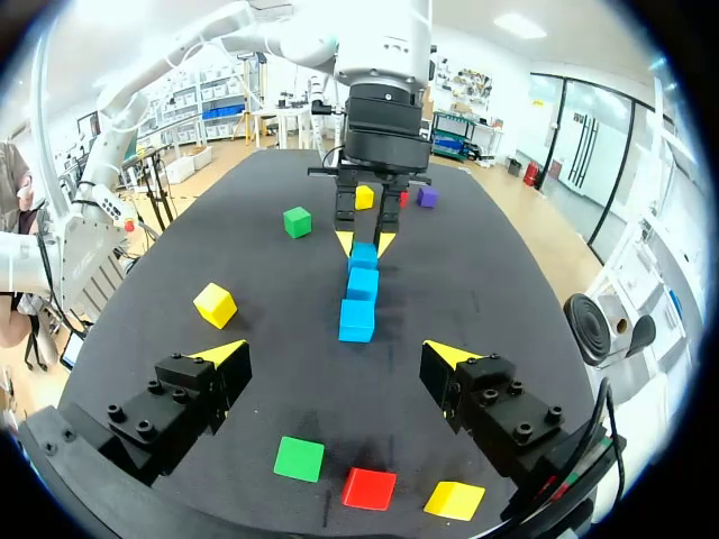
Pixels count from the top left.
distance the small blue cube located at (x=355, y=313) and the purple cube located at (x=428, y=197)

around 30.9 centimetres

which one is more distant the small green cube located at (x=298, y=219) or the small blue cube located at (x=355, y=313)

the small green cube

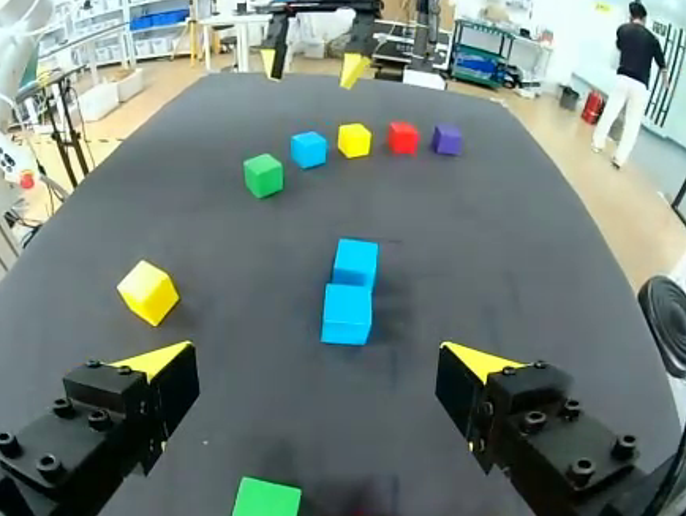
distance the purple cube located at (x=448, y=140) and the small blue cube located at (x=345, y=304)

around 30.9 centimetres

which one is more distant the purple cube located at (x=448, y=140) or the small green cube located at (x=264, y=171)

the purple cube

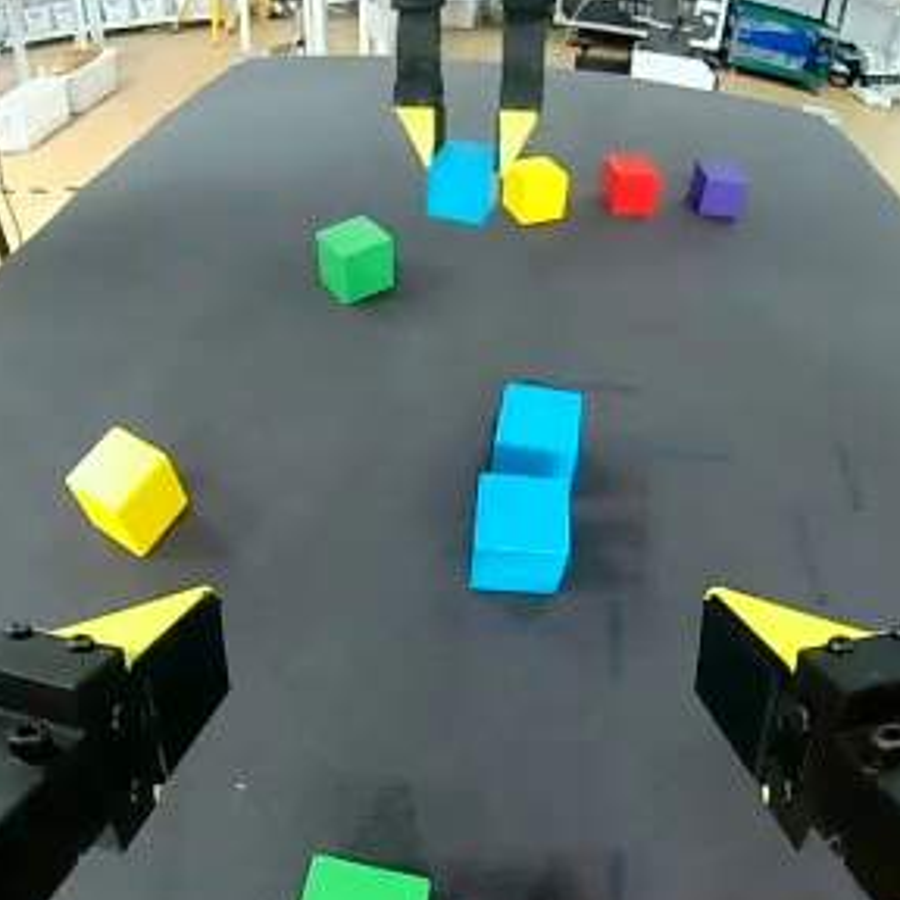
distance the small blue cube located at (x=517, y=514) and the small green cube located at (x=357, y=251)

around 16.7 centimetres

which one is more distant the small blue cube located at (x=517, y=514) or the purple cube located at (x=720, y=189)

the purple cube

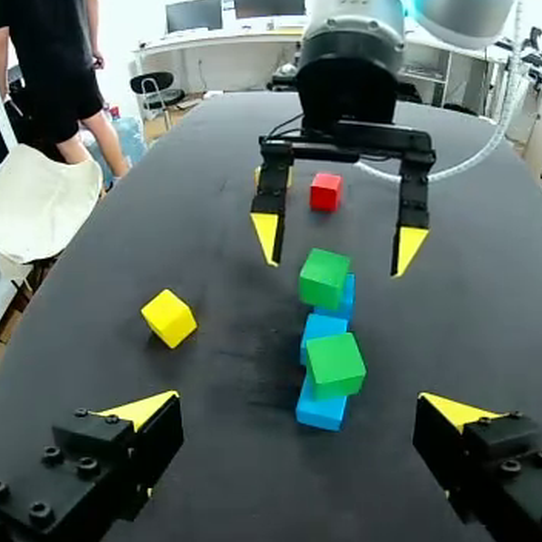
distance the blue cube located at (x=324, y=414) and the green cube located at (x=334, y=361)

around 3.8 centimetres

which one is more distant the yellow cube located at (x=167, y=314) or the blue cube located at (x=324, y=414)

the yellow cube

